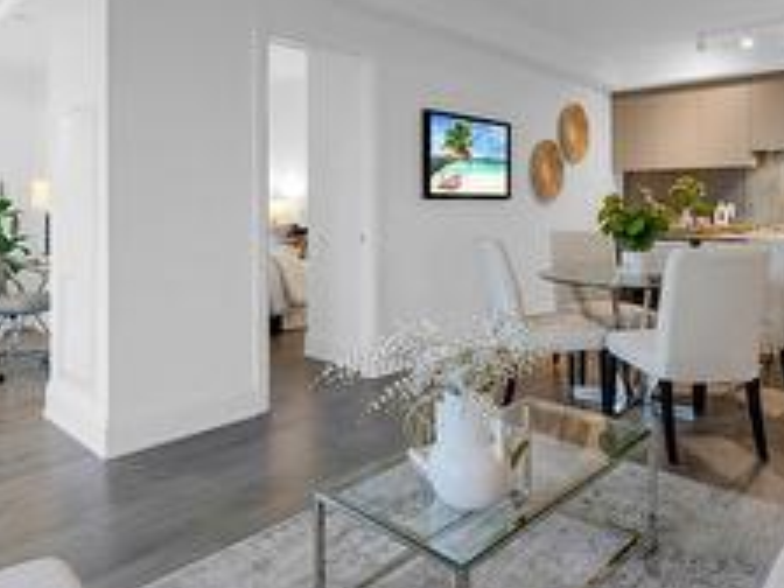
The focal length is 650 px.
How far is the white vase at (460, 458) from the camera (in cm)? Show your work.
Edges: (462, 392), (461, 510)
True size ≈ 30.6 cm
Size in the image = √((462 - 461)² + (510 - 392)²) = 118 px
Distance from the camera = focal length × true size / size in the image = 650 × 30.6 / 118 = 168.6 cm
